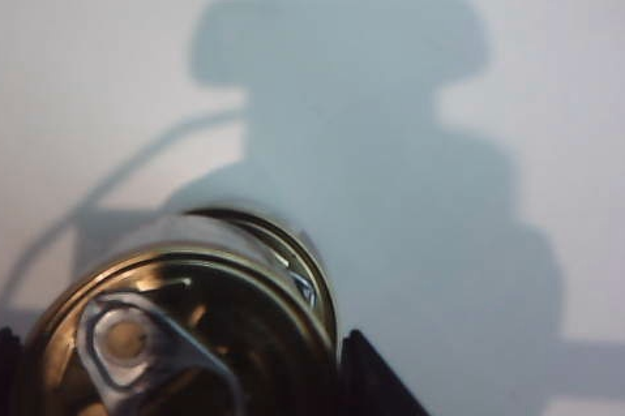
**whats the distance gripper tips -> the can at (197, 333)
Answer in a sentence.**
The separation between the fingertips and the can at (197, 333) measures 4 millimetres.

